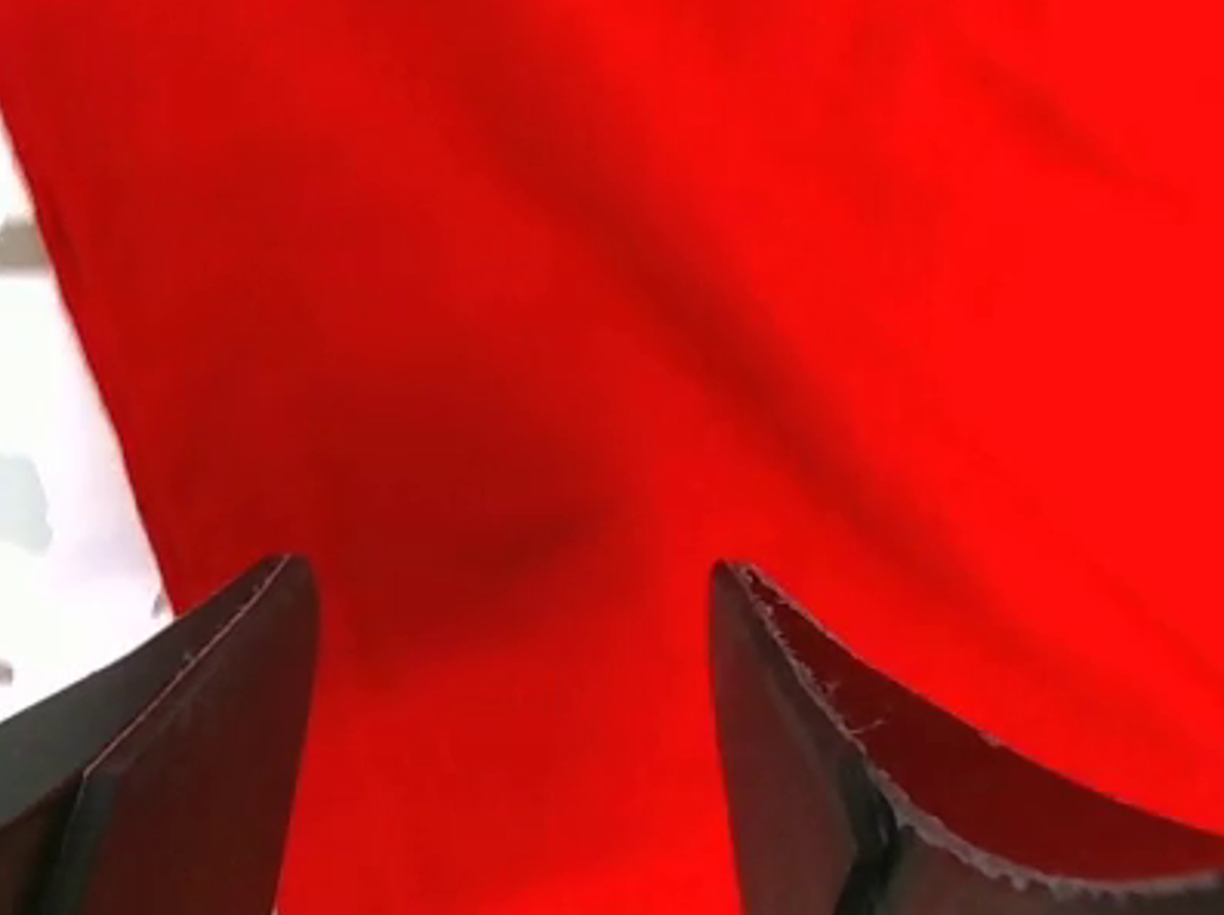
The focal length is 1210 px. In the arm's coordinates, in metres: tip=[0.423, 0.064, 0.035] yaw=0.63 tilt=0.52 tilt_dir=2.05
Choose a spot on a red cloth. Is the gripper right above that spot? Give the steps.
Red cloth: at (886, 118)
Going straight down, the gripper lands at: (501, 500)
Error right in the image ≈ 0.052 m
Error up in the image ≈ 0.053 m
Image right, in the arm's axes = (cos(yaw), sin(yaw)) = (cos(0.63), sin(0.63)) = (0.808, 0.589)
Image up, in the arm's axes = (-sin(yaw), cos(yaw)) = (-0.589, 0.808)
Move = error right × image right + error up × image up = 0.052 × (0.808, 0.589) + 0.053 × (-0.589, 0.808) = (0.011, 0.073) m
Target = tip + move = (0.423, 0.064) + (0.011, 0.073) = (0.434, 0.137) m
Length of the move = √(0.011² + 0.073²) = 0.074 m
Lined up (within 0.02 m)? 0.074 ≥ 0.02, so no
